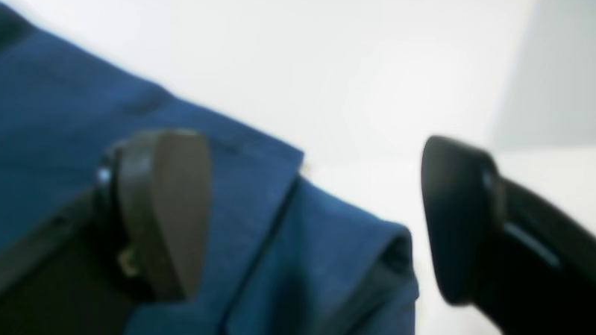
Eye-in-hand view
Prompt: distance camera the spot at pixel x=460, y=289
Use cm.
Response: Its depth is about 8.3 cm.

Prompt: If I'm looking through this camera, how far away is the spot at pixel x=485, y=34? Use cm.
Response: The camera is 22.4 cm from the spot at pixel x=485, y=34.

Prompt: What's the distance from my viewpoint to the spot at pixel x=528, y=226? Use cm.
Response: Depth: 7.0 cm.

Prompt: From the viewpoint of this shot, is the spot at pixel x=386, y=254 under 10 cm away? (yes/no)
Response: No.

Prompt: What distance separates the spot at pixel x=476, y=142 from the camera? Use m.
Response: Somewhere near 0.211 m.

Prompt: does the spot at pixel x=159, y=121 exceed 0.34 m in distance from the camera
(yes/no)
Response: No.

